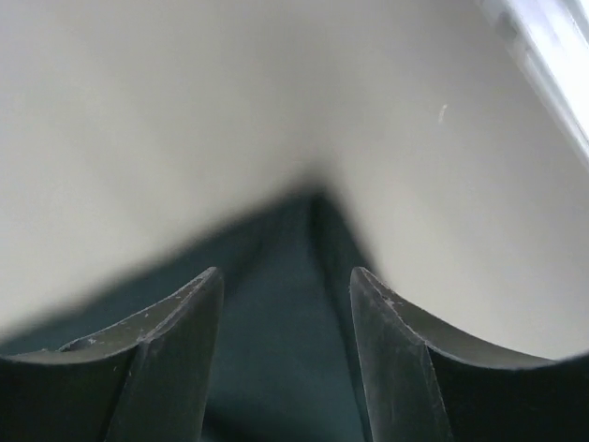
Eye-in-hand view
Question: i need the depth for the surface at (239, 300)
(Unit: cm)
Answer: Around 28.2 cm.

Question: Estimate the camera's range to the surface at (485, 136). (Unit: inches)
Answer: Around 8.3 in.

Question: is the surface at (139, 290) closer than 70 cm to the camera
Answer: Yes.

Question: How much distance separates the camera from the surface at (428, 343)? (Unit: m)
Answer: Around 0.076 m.

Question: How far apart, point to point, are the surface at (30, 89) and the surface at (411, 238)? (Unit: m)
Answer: Around 0.289 m.

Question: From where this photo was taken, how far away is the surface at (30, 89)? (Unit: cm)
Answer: Around 26.4 cm.

